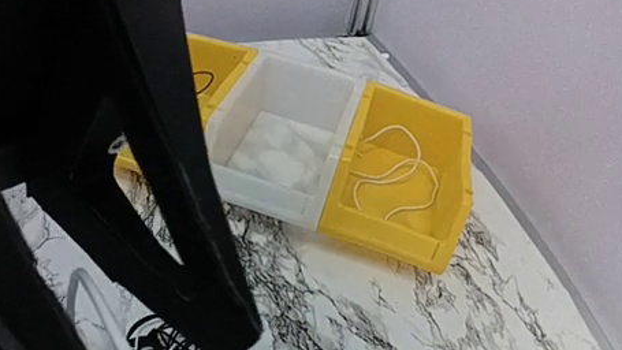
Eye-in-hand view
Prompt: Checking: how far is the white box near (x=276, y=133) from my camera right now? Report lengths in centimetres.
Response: Approximately 52.2 cm.

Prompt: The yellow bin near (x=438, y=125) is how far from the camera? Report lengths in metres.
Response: I'd say 0.472 m.

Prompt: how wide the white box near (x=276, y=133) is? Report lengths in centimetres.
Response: It's about 11.9 cm across.

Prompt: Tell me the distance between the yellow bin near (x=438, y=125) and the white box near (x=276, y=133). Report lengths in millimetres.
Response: About 179 mm.

